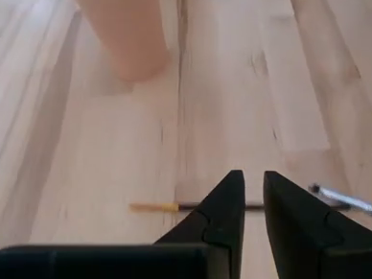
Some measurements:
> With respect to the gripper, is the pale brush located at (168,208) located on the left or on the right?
Left.
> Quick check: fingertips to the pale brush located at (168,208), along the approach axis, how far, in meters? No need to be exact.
0.11 m.
